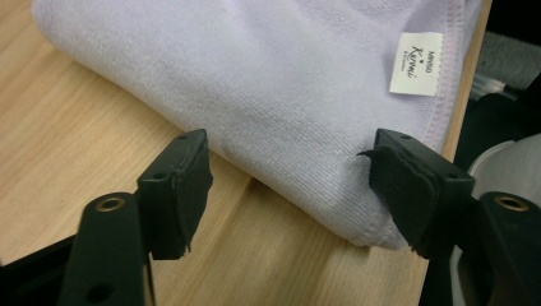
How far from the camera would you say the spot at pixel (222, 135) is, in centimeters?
11.0 cm

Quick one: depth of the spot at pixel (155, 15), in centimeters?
12.3 cm

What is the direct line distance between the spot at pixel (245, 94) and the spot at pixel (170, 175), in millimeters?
56 mm

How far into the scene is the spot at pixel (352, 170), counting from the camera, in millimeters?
100 mm

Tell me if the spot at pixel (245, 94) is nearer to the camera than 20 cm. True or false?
True

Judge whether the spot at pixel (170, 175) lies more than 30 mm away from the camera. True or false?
True

